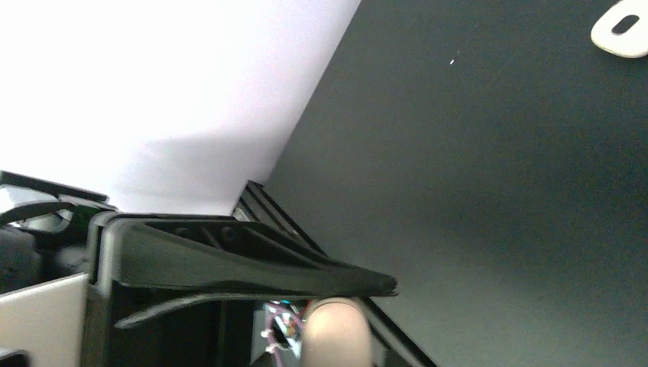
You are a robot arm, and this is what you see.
depth of the point at x=308, y=110
Use a full sentence.
The range from the camera to the point at x=308, y=110 is 64.5cm.

So which is further, the point at x=26, y=107 or the point at x=320, y=293? Use a full sentence.
In this photo, of the point at x=26, y=107 and the point at x=320, y=293, the more distant one is the point at x=26, y=107.

From the camera's point of view, is the point at x=514, y=42 or the point at x=616, y=62 farther away? Use a full sentence.
Looking at the point at x=616, y=62 and the point at x=514, y=42, the one further back is the point at x=514, y=42.

How far back from the lens is the point at x=482, y=57? Use a full sentence.
The point at x=482, y=57 appears at a camera distance of 39.3cm.

From the camera, how far is the point at x=616, y=318? Use a full sentence.
The image puts the point at x=616, y=318 at a depth of 24.0cm.

